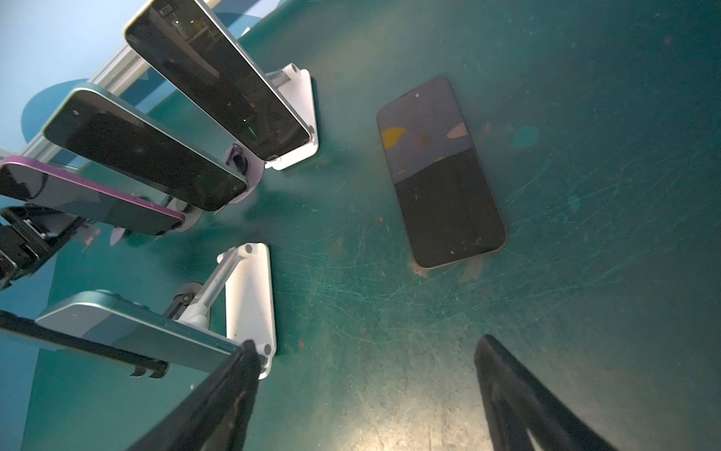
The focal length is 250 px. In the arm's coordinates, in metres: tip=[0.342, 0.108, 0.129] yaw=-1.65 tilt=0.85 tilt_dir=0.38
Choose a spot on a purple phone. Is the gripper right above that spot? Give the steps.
Purple phone: at (81, 193)
Where the gripper would land: (429, 315)
Gap right in the image ≈ -0.312 m
Gap up in the image ≈ 0.105 m
Image right, in the arm's axes = (cos(yaw), sin(yaw)) = (cos(-1.65), sin(-1.65)) = (-0.079, -0.997)
Image up, in the arm's axes = (-sin(yaw), cos(yaw)) = (0.997, -0.079)
Move = gap right * image right + gap up * image up = -0.312 * (-0.079, -0.997) + 0.105 * (0.997, -0.079) = (0.129, 0.303) m
New position = tip + move = (0.342, 0.108) + (0.129, 0.303) = (0.471, 0.411) m
Distance to move = sqrt(0.129^2 + 0.303^2) = 0.329 m
Lined up (within 0.02 m)? 0.329 >= 0.02, so no
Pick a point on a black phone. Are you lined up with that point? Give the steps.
Black phone: at (96, 126)
Where the gripper would land: (429, 315)
Gap right in the image ≈ -0.224 m
Gap up in the image ≈ 0.137 m
Image right, in the arm's axes = (cos(yaw), sin(yaw)) = (cos(-1.65), sin(-1.65)) = (-0.079, -0.997)
Image up, in the arm's axes = (-sin(yaw), cos(yaw)) = (0.997, -0.079)
Move = gap right * image right + gap up * image up = -0.224 * (-0.079, -0.997) + 0.137 * (0.997, -0.079) = (0.154, 0.213) m
New position = tip + move = (0.342, 0.108) + (0.154, 0.213) = (0.496, 0.321) m
Distance to move = sqrt(0.154^2 + 0.213^2) = 0.263 m
Lined up (within 0.02 m)? 0.263 >= 0.02, so no
